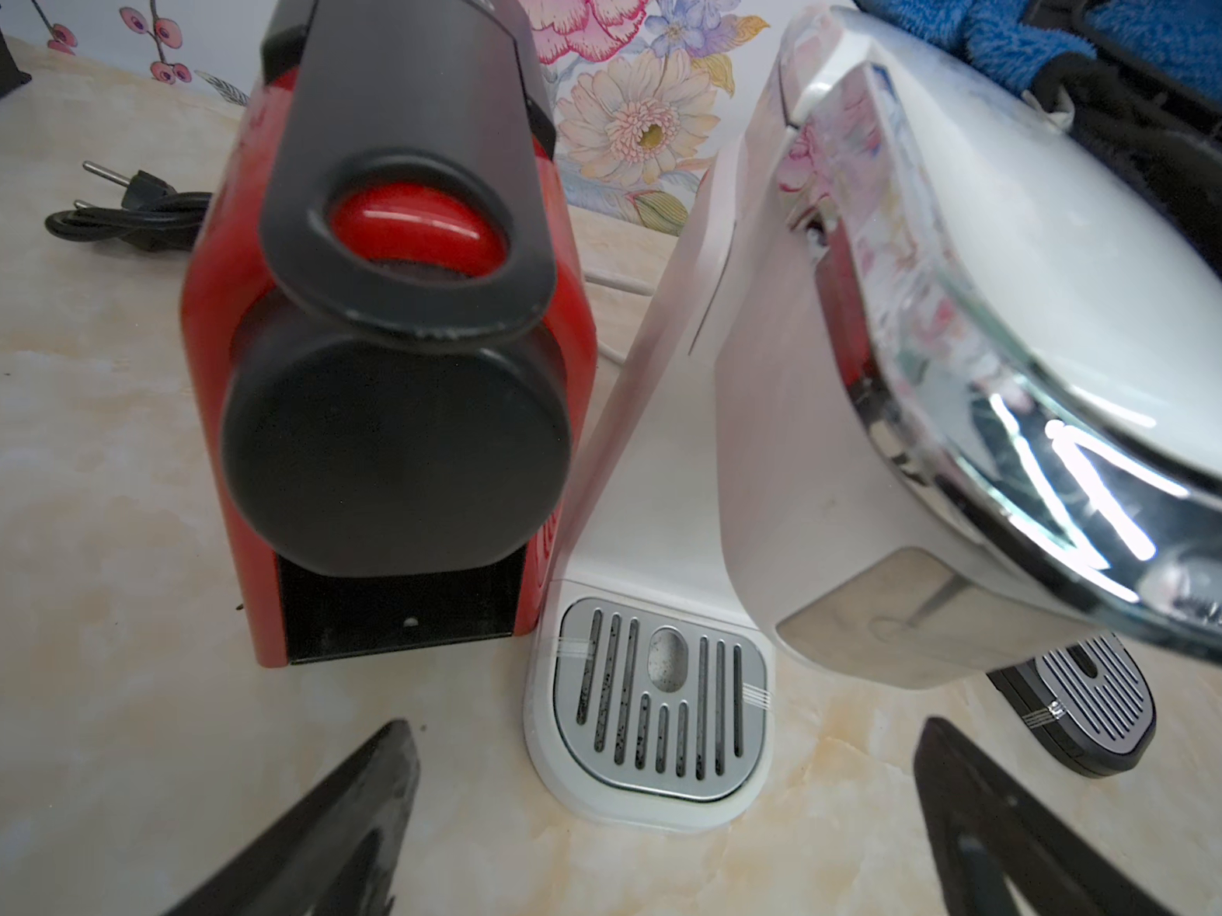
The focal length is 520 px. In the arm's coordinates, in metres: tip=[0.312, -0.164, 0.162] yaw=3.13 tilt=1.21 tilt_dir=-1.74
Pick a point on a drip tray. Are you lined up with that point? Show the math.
Drip tray: pixel (658, 684)
Spot straight below the gripper: (519, 848)
Gap right in the image ≈ 0.049 m
Gap up in the image ≈ 0.058 m
Image right, in the arm's axes = (cos(yaw), sin(yaw)) = (cos(3.13), sin(3.13)) = (-1.000, 0.012)
Image up, in the arm's axes = (-sin(yaw), cos(yaw)) = (-0.012, -1.000)
Move = gap right × image right + gap up × image up = 0.049 × (-1.000, 0.012) + 0.058 × (-0.012, -1.000) = (-0.050, -0.057) m
New position = tip + move = (0.312, -0.164) + (-0.050, -0.057) = (0.262, -0.221) m
Distance to move = √((-0.050)² + (-0.057)²) = 0.076 m
Lined up (within 0.02 m)? 0.076 ≥ 0.02, so no
